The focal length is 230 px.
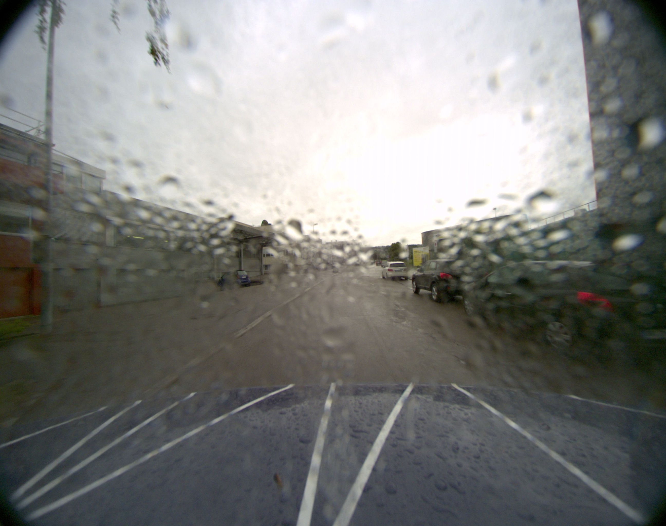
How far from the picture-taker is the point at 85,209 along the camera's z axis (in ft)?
49.1

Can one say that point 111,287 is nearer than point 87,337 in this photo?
No

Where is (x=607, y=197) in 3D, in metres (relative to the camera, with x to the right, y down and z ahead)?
(11.09, -2.75, 9.51)

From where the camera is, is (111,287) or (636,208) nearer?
(636,208)

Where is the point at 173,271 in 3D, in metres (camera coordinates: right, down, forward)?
(-14.33, 0.53, 20.84)

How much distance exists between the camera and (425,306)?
8266 mm

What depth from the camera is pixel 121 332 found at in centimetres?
589

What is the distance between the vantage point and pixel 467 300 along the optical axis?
6362mm

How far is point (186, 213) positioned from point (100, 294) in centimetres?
962

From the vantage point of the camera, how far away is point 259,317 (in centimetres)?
741

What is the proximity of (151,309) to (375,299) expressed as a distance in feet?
29.4

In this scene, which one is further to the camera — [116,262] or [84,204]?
[116,262]

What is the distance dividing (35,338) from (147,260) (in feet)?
51.0

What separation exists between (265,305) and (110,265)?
569 inches

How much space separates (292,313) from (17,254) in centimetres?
1512

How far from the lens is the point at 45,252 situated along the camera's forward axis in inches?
500

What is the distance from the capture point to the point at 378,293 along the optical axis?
12.0 meters

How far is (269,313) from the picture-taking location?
796 centimetres

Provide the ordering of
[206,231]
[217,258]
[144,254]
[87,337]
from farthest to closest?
1. [217,258]
2. [206,231]
3. [144,254]
4. [87,337]

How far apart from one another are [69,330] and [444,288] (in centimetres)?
1105

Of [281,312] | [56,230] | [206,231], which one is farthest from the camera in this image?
[206,231]

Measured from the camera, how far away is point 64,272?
1403cm

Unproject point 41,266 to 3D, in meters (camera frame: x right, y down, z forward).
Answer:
(-15.70, 0.06, 12.55)
